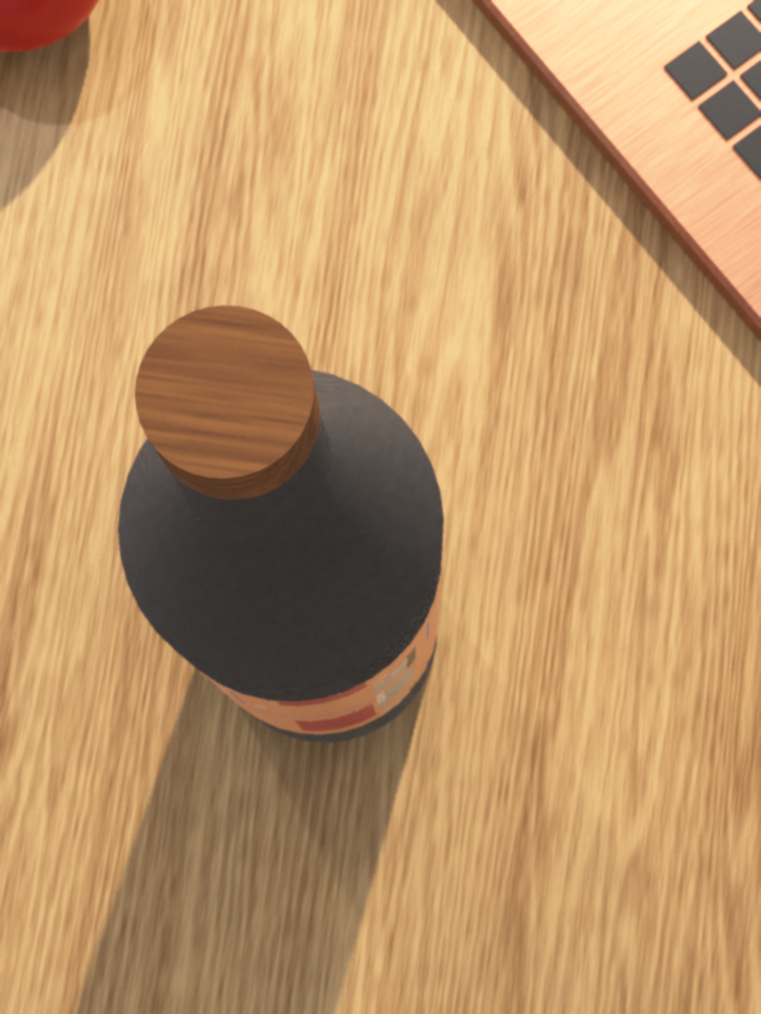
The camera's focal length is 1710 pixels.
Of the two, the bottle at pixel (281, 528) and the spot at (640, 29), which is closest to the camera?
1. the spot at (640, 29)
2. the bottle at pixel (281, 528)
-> 2.
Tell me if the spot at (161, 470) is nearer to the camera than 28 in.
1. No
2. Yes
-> 2.
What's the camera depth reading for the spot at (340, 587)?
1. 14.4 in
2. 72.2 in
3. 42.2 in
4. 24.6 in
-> 1.
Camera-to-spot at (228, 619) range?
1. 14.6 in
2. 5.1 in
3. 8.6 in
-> 1.
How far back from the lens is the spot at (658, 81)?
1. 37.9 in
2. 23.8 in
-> 2.
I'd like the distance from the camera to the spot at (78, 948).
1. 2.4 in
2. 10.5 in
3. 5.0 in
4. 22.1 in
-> 4.
